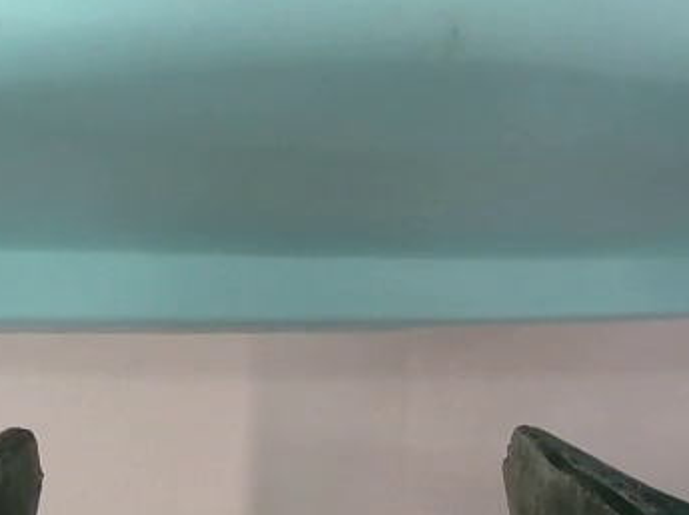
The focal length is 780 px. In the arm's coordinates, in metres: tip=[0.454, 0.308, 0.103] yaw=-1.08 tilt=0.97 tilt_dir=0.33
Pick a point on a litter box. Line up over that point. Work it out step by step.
Litter box: at (182, 110)
Spot straight below the gripper: (204, 432)
Error right in the image ≈ -0.023 m
Error up in the image ≈ 0.046 m
Image right, in the arm's axes = (cos(yaw), sin(yaw)) = (cos(-1.08), sin(-1.08)) = (0.471, -0.882)
Image up, in the arm's axes = (-sin(yaw), cos(yaw)) = (0.882, 0.471)
Move = error right · image right + error up · image up = -0.023 · (0.471, -0.882) + 0.046 · (0.882, 0.471) = (0.030, 0.042) m
Goal = tip + move = (0.454, 0.308) + (0.030, 0.042) = (0.484, 0.350) m
Distance to move = √(0.030² + 0.042²) = 0.052 m
Lined up to begin with (within 0.02 m)? 0.052 ≥ 0.02, so no
